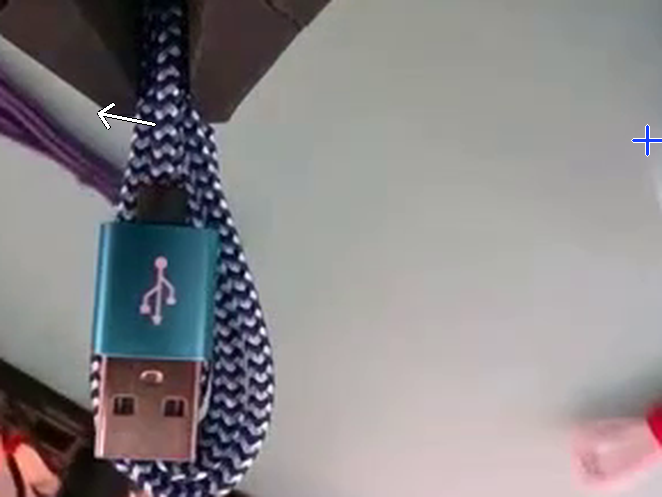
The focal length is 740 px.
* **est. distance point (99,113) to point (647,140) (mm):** 234
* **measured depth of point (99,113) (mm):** 338
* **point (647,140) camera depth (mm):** 301
